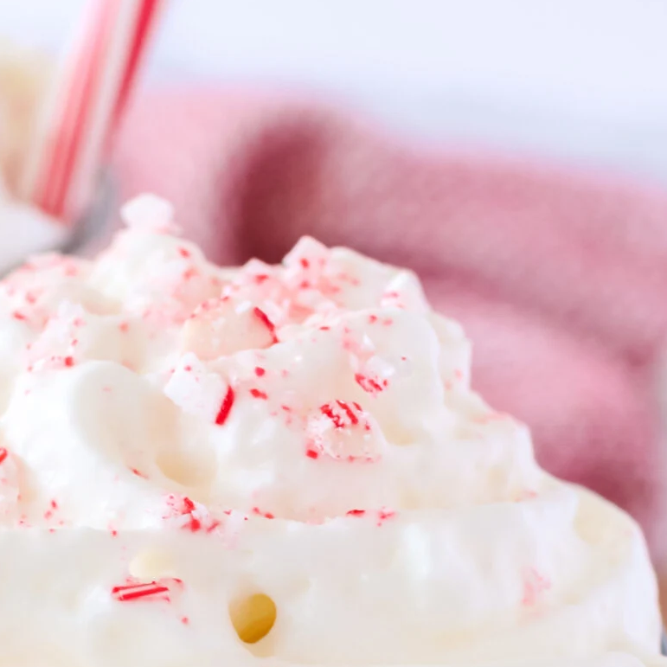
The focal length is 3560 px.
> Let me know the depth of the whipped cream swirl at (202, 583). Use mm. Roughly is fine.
274
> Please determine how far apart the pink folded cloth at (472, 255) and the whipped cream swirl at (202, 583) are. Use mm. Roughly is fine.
345
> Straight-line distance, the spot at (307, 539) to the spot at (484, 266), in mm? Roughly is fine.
341
